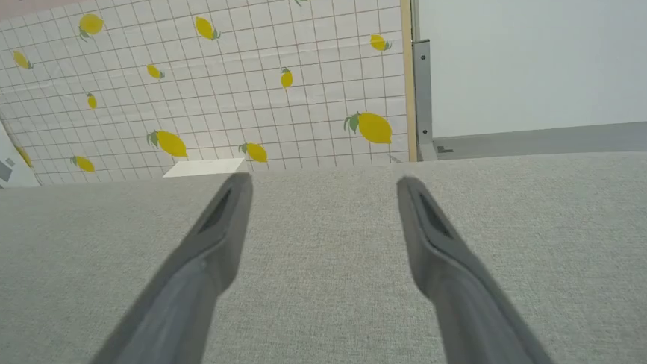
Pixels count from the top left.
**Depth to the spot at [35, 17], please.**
Approx. 36.2 inches

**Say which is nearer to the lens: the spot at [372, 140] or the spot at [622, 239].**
The spot at [622, 239]

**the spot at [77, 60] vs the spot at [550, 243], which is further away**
The spot at [77, 60]

